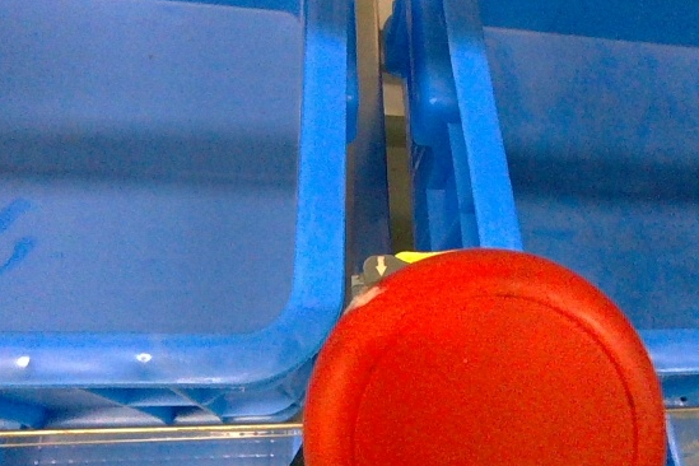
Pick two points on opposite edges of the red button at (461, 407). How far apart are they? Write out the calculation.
Real size ≈ 4.2 cm
Endpoints: (304, 407), (663, 407)
Apparent size = 663 - 304 = 359 px
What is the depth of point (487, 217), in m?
0.167
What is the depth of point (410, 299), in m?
0.061
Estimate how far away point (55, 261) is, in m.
0.298
